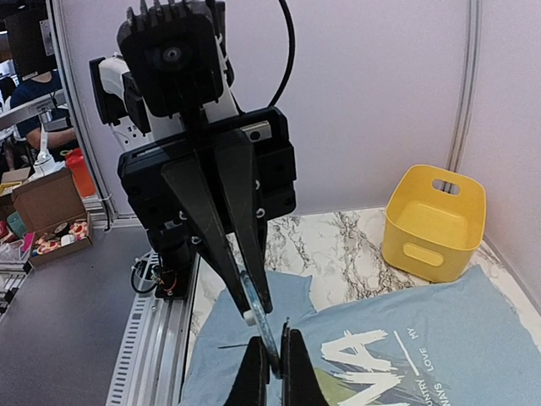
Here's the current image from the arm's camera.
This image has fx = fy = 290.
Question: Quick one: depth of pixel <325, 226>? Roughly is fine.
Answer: ~28 inches

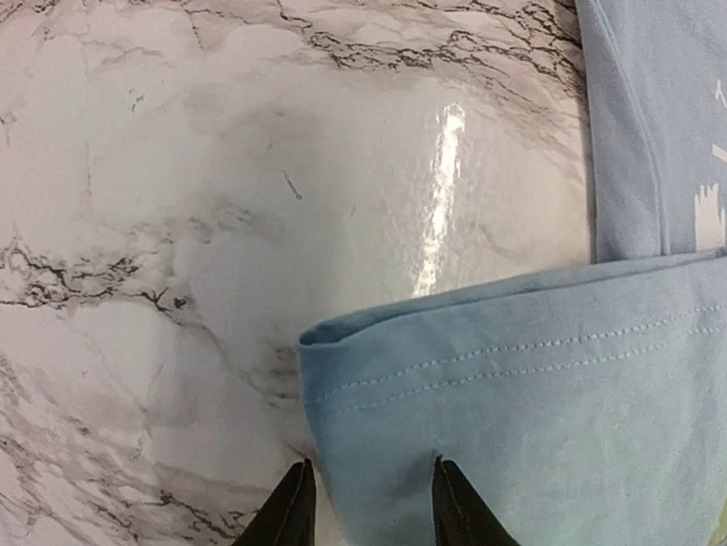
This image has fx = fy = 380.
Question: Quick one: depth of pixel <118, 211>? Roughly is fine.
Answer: ~4 inches

